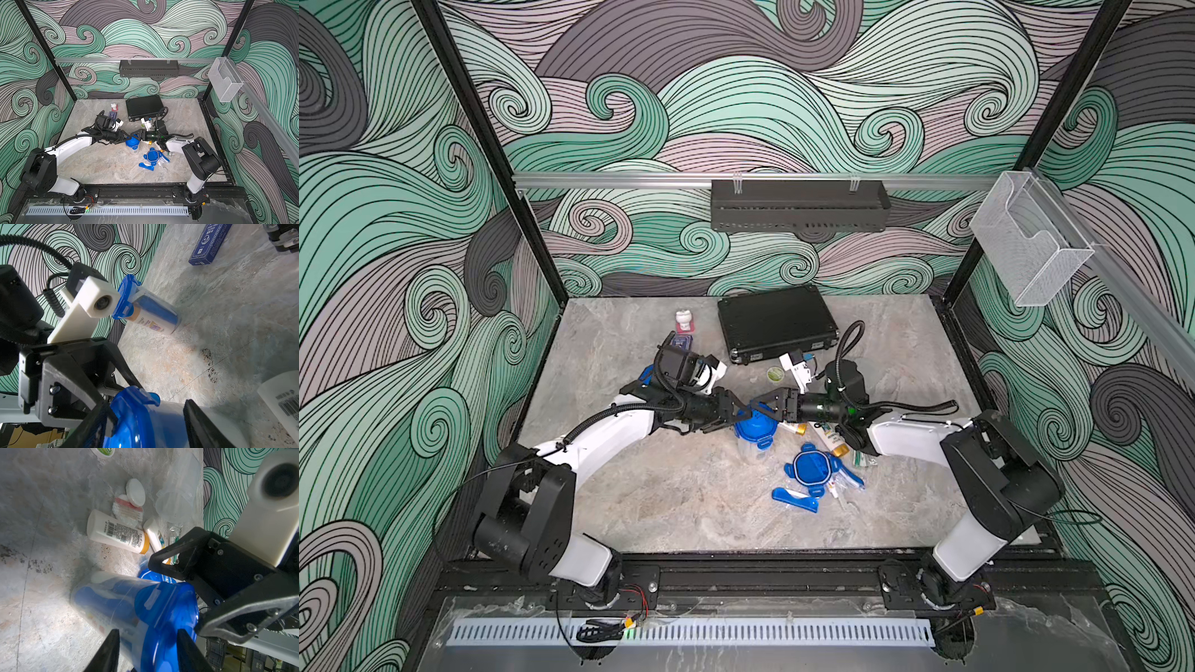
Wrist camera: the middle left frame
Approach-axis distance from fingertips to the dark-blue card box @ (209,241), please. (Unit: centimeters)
26 cm more.

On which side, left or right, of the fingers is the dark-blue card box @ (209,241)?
Right!

